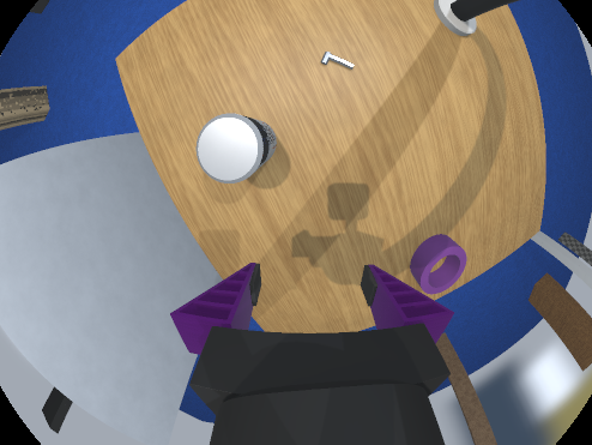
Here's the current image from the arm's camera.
**Which of the can @ column 234, row 146 and the hex key @ column 336, row 59 is at the greater distance from the camera? Reply in plain English.**
Of the can @ column 234, row 146 and the hex key @ column 336, row 59, the one farther from the camera is the hex key.

**Which of the point at column 203, row 265 and the point at column 242, row 217 is at the greater distance from the camera? Reply in plain English.**
Of the point at column 203, row 265 and the point at column 242, row 217, the one farther from the camera is the point at column 203, row 265.

**Which of the point at column 259, row 146 and the point at column 252, row 325 is at the greater distance from the camera? Reply in plain English.**
Of the point at column 259, row 146 and the point at column 252, row 325, the one farther from the camera is the point at column 252, row 325.

**Which of the point at column 264, row 76 and the point at column 258, row 190 is at the greater distance from the camera? Reply in plain English.**
Of the point at column 264, row 76 and the point at column 258, row 190, the one farther from the camera is the point at column 258, row 190.

**Is the point at column 464, row 146 at less than 600 mm from the camera? Yes or no?**
yes

**need distance the can @ column 234, row 146 to the hex key @ column 336, row 59
(Unit: mm) No need to be exact. Reply in plain English.**
The real-world distance between the can @ column 234, row 146 and the hex key @ column 336, row 59 is approximately 198 mm.

